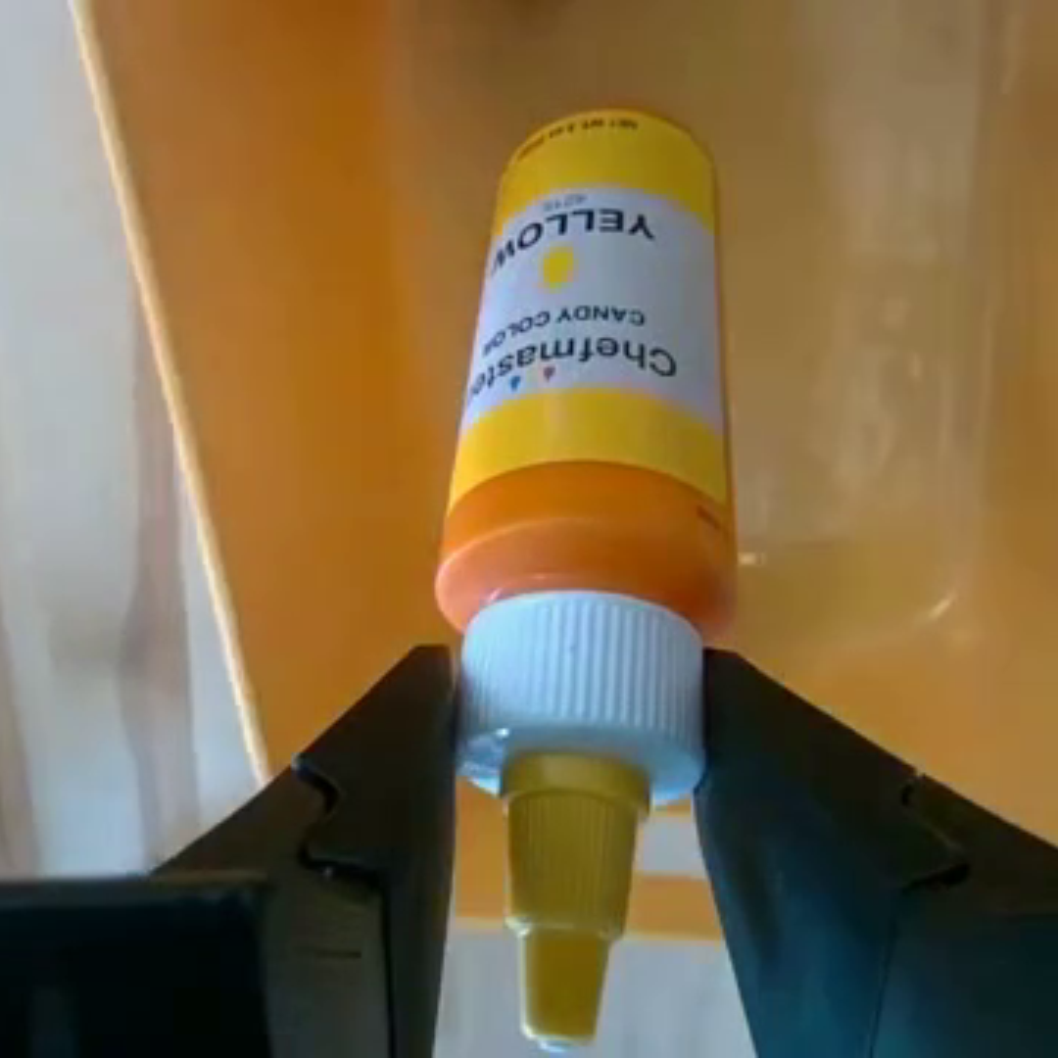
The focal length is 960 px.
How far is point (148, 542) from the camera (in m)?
0.246
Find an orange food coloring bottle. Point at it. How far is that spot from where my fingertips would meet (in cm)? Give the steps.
Where the fingertips would meet: at (596, 702), depth ≈ 11.0 cm
Orange food coloring bottle: at (583, 571), depth ≈ 9.6 cm
Ahead = object depth - fingertip depth = 9.6 - 11.0 = -1.4 cm
Right of the fingertips ≈ -0.3 cm
Down from the fingertips ≈ -1.6 cm
Total distance = sqrt(ahead^2 + right^2 + down^2) = sqrt((-1.4)^2 + (-0.3)^2 + (-1.6)^2) = 2.1 cm
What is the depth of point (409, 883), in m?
0.072
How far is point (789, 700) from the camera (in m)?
0.091
